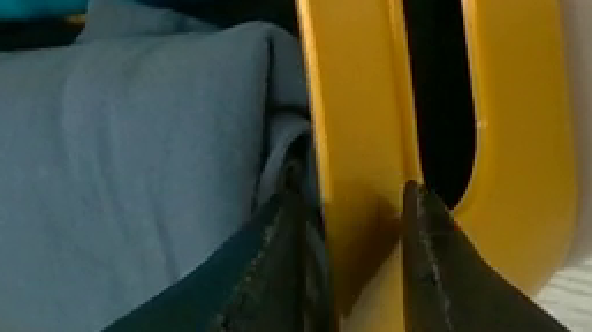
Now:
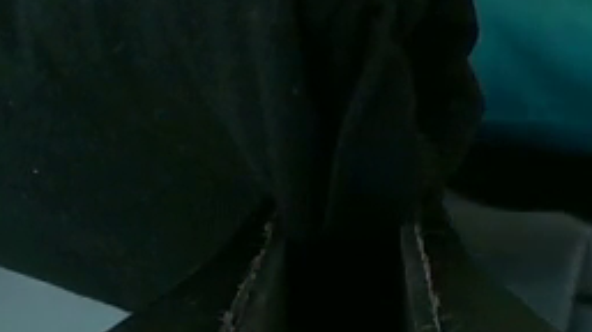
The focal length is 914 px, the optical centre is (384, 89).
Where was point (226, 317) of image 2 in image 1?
on the gripper
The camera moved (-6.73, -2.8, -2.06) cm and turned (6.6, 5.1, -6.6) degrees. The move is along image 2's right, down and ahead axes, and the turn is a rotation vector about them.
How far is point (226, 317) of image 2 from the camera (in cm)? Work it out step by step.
Same point in image 1: it moves with the camera, so can't triangulate
Depth by eye ≈ 9.1 cm
